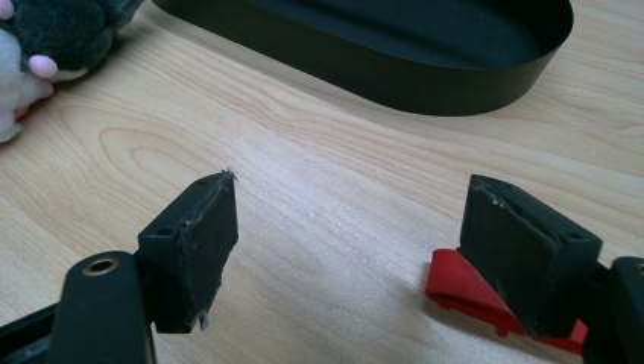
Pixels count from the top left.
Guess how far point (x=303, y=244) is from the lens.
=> 12.9 cm.
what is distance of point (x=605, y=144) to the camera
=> 16.7 cm.
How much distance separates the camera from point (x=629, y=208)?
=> 14.5 cm.
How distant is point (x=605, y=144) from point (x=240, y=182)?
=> 18.2 cm.
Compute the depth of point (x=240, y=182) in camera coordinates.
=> 14.5 cm.
